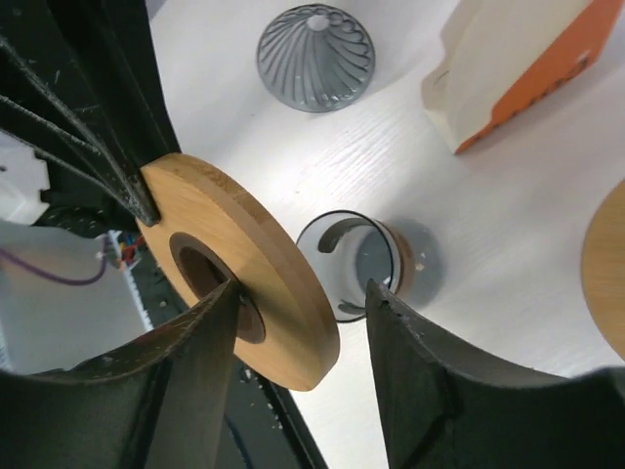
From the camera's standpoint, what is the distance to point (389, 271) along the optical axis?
355 millimetres

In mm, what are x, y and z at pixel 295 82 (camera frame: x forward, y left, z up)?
(398, 18, 162)

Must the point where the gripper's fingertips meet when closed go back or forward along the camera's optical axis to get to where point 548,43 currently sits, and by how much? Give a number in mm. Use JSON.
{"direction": "forward", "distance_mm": 58}

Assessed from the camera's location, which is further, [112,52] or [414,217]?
[414,217]

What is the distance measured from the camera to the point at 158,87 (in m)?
0.145

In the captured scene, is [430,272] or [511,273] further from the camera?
[430,272]

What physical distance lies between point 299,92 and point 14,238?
2.081 feet

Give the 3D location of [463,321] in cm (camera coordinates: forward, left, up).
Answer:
(32.5, -12.9, -7.2)

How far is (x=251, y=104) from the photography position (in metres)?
0.453

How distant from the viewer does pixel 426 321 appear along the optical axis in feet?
0.335

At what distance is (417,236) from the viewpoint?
348 millimetres

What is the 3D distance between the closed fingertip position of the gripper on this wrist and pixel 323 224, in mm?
118

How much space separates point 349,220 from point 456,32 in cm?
15.2

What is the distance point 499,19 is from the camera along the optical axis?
241 millimetres

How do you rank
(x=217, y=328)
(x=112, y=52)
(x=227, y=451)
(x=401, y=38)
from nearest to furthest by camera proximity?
(x=217, y=328) → (x=112, y=52) → (x=401, y=38) → (x=227, y=451)

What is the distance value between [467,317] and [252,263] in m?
0.254

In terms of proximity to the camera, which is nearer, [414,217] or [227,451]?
[414,217]

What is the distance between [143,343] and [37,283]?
0.716 metres

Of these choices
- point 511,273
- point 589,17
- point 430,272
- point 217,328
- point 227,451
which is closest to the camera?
point 217,328

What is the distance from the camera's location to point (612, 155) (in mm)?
282

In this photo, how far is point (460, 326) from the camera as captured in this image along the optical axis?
326 mm

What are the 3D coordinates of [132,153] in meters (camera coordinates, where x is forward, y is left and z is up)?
(0.148, 0.070, 0.033)

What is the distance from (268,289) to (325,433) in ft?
1.004

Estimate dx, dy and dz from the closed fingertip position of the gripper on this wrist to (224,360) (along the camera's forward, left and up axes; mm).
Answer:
(-30, 24, -18)

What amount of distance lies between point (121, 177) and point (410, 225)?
0.263 metres

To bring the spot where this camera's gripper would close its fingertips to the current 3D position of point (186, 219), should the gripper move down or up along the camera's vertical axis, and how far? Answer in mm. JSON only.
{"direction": "up", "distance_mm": 27}

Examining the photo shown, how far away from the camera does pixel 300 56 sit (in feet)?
1.304
